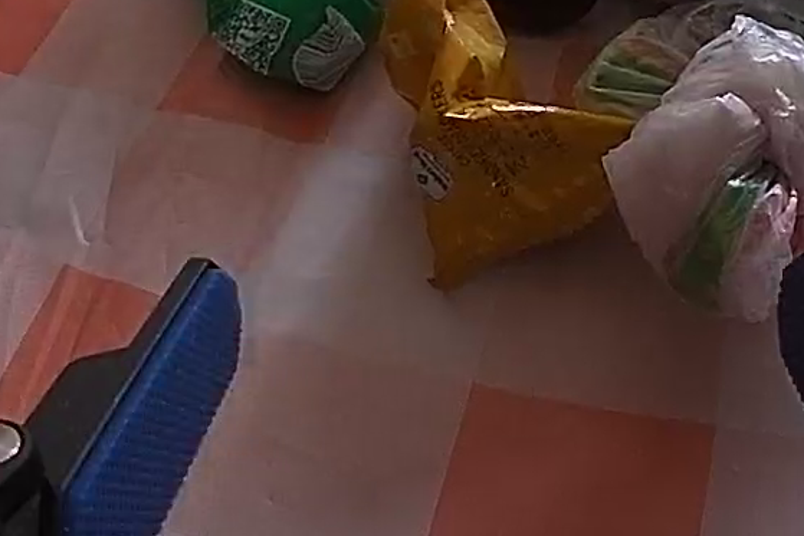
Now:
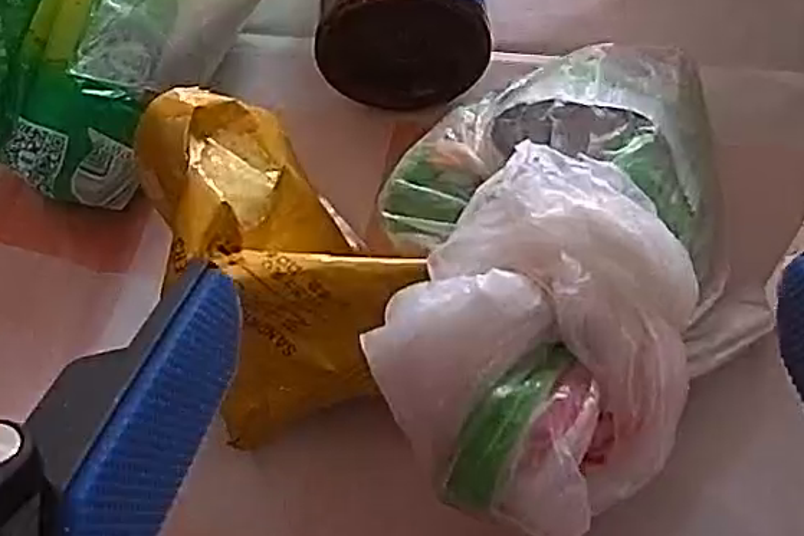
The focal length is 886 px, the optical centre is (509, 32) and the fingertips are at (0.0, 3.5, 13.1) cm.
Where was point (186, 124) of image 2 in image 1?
out of view
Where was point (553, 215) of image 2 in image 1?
[769, 61]
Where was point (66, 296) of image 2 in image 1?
[260, 163]
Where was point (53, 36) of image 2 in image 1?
out of view
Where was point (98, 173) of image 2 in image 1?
[324, 49]
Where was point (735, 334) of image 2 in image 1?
out of view
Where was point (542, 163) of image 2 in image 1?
[755, 29]
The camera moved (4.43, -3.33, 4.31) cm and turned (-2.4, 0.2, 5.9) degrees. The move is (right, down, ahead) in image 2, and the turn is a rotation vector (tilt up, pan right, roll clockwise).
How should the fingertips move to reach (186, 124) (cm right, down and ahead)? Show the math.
Match in image 1: out of view, so can't triangulate
Depth by eye ≈ 16.1 cm
Right of the camera ≈ -6.2 cm
Down from the camera ≈ 1.8 cm
From the fingertips = (right, down, depth) - fingertips = (-6.2, 1.8, 16.1) - (0.0, 3.5, 13.1) = (-6.2, -1.7, 3.0) cm
Is that point where the fingertips would close? no
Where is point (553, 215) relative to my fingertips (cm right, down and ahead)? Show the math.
Match in image 1: (769, 61)
Lens distortion: small
Corrected for the turn = (769, 61) rotated by (2.4, -0.2, -5.9) degrees = (765, -3)
Disparity in y = -3 - 215 = -218 px
Pixels from centre = -3 - 32 = -35 px
Depth = (focal length · move down - pixels from centre · move ahead) / disparity = (886 · (-3.33) - (-35) · 4.31) / (-218) = (-2950.38 - (-150.85)) / (-218) = -2799.53 / (-218) = 12.8 cm
Right of the camera = (x - centre x) · depth / focal length = (553 - 509) · 12.8 / 886 = 0.6 cm
Down from the camera = (y - centre y) · depth / focal length = (215 - 32) · 12.8 / 886 = 2.6 cm
From the fingertips = (right, down, depth) - fingertips = (0.6, 2.6, 12.8) - (0.0, 3.5, 13.1) = (0.6, -0.9, -0.3) cm
Is that point where the fingertips would close? yes
